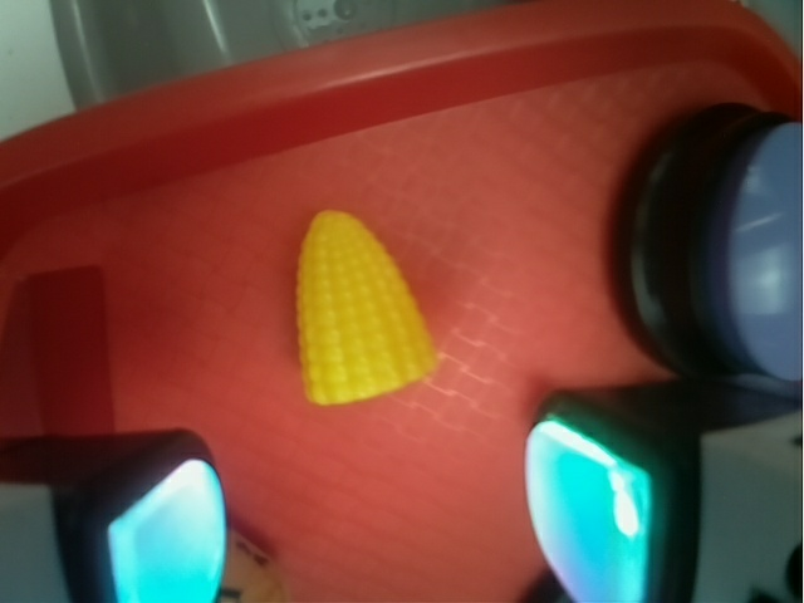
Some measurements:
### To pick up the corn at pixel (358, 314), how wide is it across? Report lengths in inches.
1 inch

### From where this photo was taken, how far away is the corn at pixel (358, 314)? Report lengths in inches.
3 inches

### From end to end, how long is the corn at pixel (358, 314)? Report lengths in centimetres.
4 centimetres

